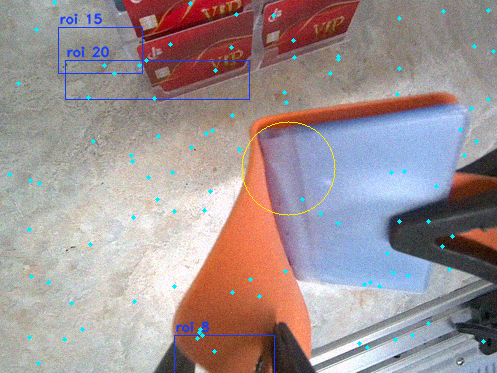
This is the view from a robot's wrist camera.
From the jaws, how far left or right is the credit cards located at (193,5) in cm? left by 2.4 cm
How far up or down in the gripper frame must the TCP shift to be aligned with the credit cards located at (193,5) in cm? up by 11.4 cm
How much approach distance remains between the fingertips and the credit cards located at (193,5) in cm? roughly 14.5 cm
